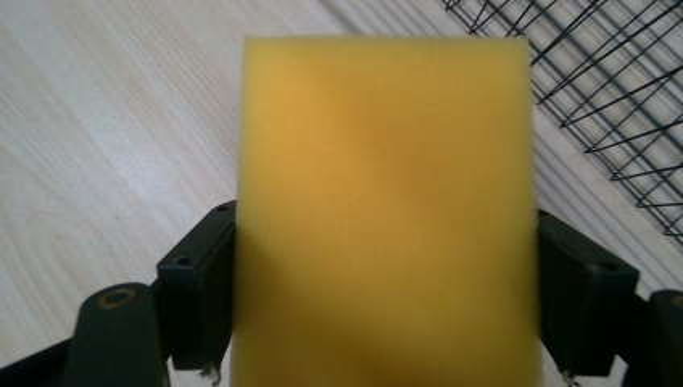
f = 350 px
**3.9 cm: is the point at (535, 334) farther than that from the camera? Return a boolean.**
true

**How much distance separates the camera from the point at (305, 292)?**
approx. 7.4 cm

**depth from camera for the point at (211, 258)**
approx. 6.6 cm

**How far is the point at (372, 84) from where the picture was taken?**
approx. 7.6 cm

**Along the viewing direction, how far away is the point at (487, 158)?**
approx. 7.5 cm

